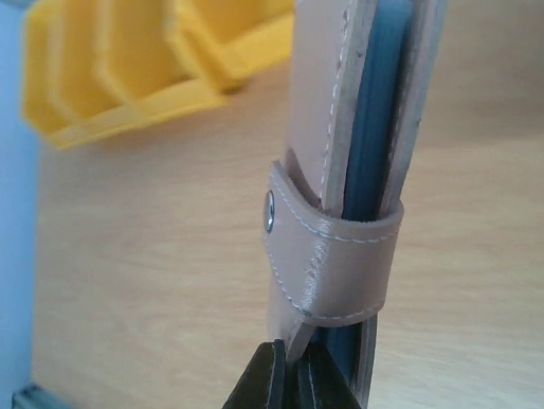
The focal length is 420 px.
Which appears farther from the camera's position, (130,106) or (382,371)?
(130,106)

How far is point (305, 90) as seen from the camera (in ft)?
0.28

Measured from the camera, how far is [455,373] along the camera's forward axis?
234 mm

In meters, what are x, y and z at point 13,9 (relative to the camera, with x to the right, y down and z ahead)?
(-0.477, -0.360, 0.790)

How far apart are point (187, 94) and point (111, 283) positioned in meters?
0.28

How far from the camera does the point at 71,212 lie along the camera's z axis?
2.051 ft

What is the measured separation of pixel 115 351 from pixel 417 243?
1.351 ft

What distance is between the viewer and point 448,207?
0.799 ft

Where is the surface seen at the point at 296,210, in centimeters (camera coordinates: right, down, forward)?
(0.5, 0.1, 8.1)

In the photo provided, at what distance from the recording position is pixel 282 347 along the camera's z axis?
8.5cm

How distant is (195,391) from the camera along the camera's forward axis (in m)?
0.40

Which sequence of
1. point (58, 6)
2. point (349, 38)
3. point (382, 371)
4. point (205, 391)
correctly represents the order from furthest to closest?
point (58, 6)
point (205, 391)
point (382, 371)
point (349, 38)

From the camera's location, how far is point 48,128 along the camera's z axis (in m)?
0.58

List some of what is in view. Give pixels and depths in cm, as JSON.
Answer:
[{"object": "card holder", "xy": [351, 124], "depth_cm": 7.1}]

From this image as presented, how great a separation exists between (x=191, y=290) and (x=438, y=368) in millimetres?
249

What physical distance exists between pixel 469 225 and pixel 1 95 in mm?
834

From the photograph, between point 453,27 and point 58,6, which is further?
point 58,6

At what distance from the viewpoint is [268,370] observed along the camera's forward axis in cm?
7.5
